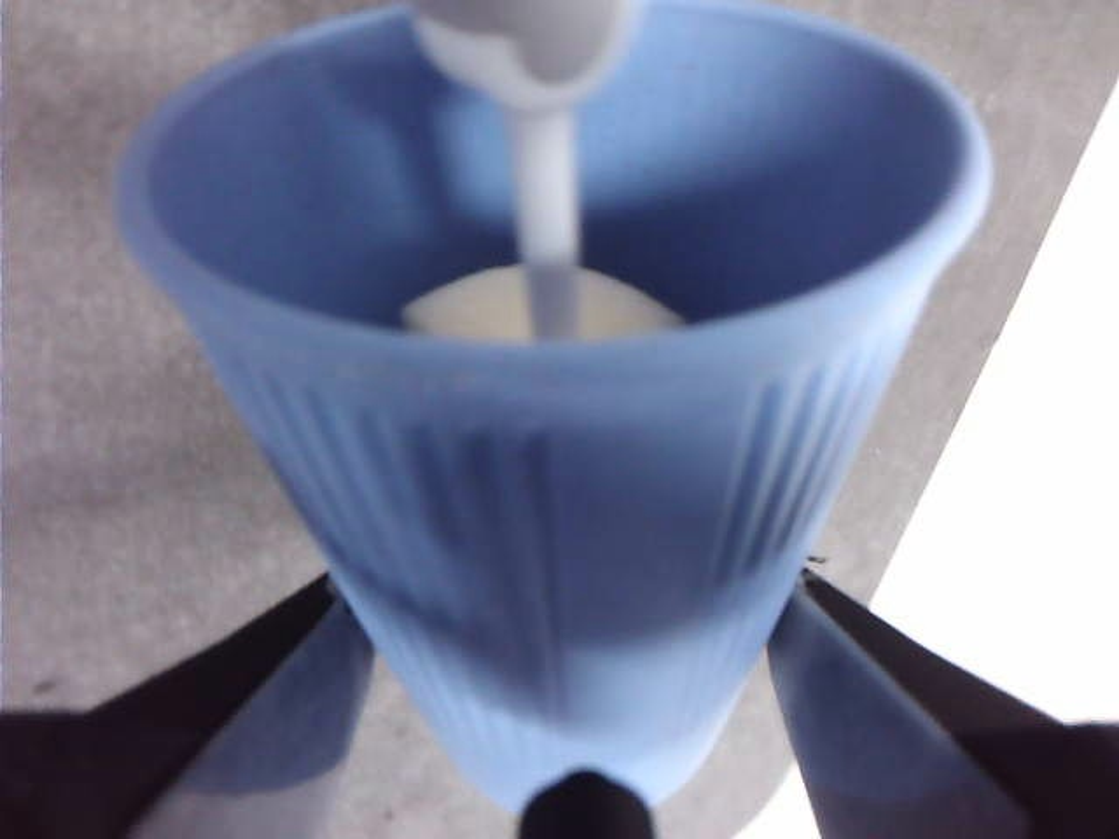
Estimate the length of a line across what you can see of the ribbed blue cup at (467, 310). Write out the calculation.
Actual size ≈ 7.7 cm
Edge pixels: (133, 141), (833, 496)
Size in pixels = √((833 − 133)² + (496 − 141)²) = 785 px
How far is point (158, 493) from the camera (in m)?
0.20
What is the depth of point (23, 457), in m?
0.18
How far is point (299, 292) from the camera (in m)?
0.10
